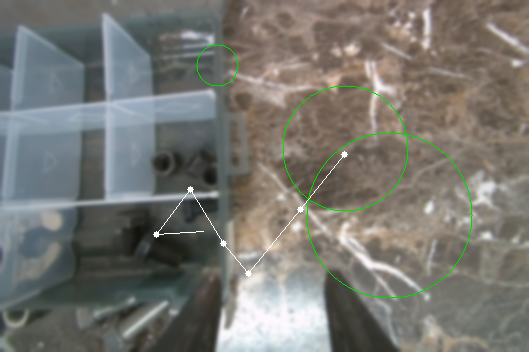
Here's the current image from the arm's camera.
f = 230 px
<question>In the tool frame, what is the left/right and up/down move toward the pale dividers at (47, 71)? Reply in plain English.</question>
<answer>The horizontal and vertical correction to target the pale dividers at (47, 71) is 184 mm left and 62 mm up.</answer>
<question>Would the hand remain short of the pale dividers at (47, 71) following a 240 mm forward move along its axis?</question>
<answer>No.</answer>
